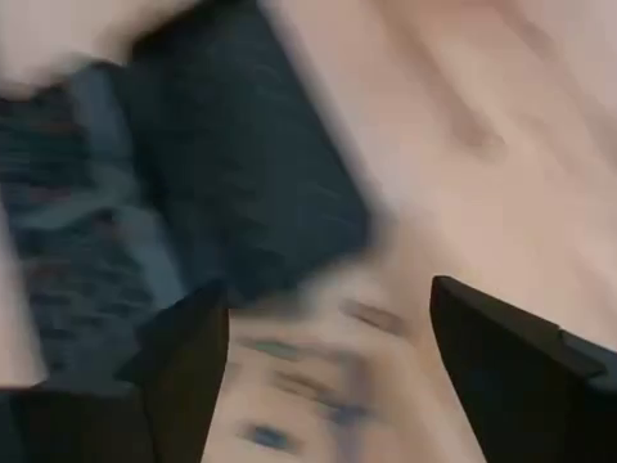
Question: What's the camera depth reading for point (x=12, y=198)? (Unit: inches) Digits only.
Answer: 8.7

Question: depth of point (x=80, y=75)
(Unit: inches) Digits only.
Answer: 9.0

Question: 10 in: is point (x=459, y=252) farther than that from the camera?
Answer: Nope.

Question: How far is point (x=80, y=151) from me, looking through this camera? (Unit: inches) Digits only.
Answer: 8.6

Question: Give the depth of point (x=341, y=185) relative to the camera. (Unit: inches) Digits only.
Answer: 8.0

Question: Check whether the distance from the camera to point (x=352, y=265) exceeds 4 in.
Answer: Yep.

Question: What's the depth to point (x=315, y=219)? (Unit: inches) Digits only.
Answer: 8.0

